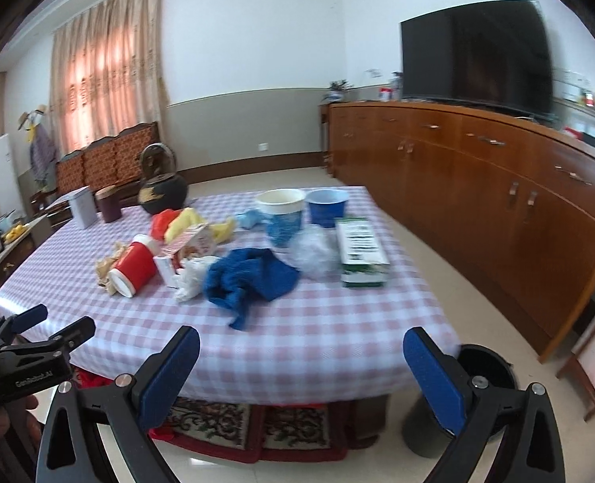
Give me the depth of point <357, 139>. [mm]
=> 1778
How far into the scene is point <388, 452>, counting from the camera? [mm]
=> 400
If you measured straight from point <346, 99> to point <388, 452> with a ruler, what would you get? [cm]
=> 289.9
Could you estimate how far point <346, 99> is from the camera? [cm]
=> 236.5
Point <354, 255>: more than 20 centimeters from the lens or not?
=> yep
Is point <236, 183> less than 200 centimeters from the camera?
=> nope
